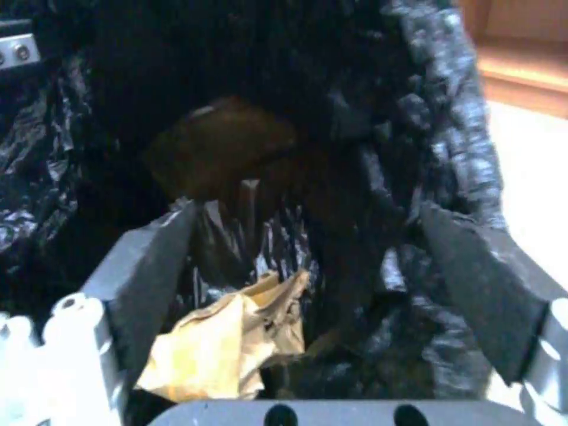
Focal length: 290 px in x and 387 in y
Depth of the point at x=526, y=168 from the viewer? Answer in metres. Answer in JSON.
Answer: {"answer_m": 0.643}
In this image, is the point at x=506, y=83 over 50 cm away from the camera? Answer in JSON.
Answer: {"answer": true}
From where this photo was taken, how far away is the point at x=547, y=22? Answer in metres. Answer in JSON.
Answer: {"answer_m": 0.881}
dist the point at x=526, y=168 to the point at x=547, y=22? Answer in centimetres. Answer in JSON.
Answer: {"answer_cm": 50.4}
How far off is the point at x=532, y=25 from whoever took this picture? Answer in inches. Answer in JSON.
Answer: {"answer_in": 35.9}
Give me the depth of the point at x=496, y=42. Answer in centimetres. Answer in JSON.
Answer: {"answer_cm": 95.7}
